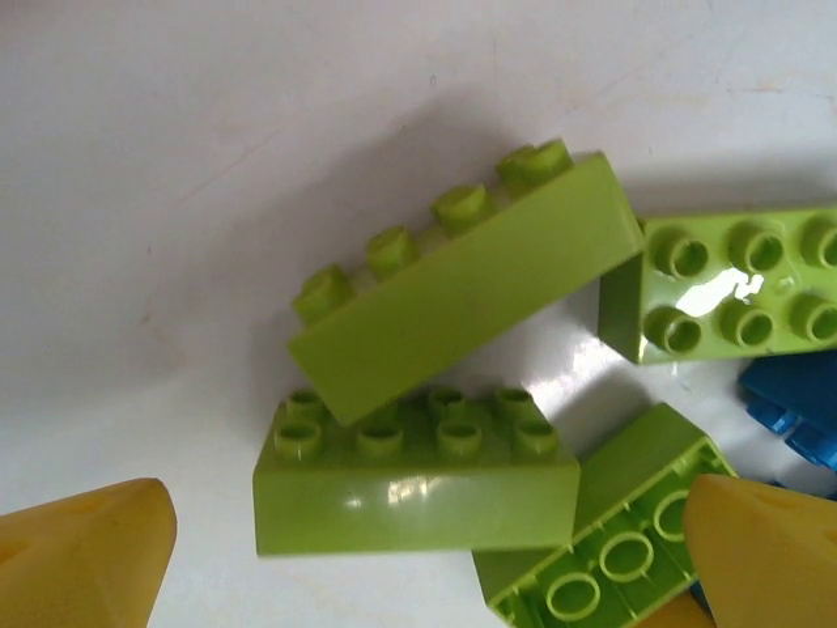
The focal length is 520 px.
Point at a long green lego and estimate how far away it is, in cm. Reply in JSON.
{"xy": [446, 470], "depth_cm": 9.8}
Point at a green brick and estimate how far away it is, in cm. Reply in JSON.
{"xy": [504, 251], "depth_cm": 8.8}
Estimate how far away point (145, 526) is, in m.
0.086
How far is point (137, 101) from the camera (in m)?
0.103
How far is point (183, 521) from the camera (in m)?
0.129
